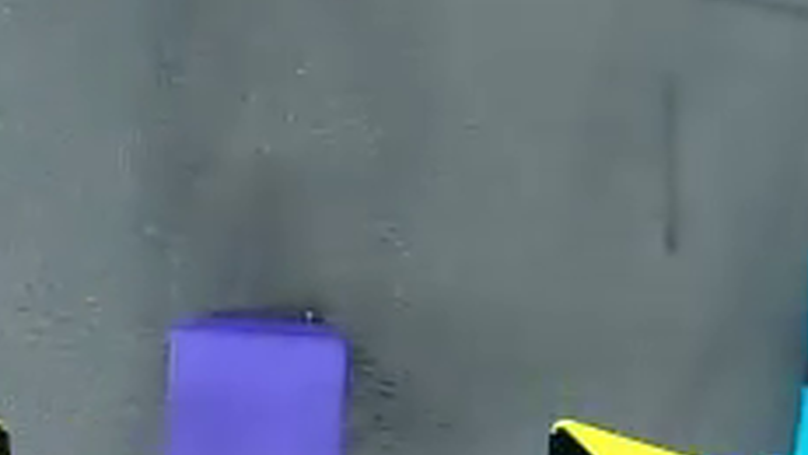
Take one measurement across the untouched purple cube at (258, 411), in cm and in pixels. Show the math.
Actual size: about 3.0 cm
Endpoints: (166, 411), (344, 411)
Apparent size = 344 - 166 = 178 px
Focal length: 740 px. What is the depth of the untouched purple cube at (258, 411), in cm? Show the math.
Depth = focal length * actual size / apparent size = 740 * 3.0 / 178 = 12.5 cm
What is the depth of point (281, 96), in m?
0.159
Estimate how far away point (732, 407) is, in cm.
15.3
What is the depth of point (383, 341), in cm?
15.3
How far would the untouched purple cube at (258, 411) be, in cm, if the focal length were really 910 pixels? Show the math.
Depth = focal length * actual size / apparent size = 910 * 3.0 / 178 = 15.3 cm
